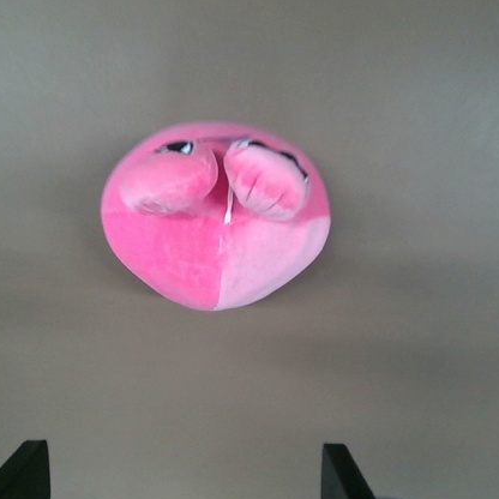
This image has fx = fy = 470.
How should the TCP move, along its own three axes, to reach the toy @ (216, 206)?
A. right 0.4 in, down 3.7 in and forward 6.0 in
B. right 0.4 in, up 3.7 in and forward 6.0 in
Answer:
B
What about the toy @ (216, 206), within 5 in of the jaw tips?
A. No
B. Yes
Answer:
A
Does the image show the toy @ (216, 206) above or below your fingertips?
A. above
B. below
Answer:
A
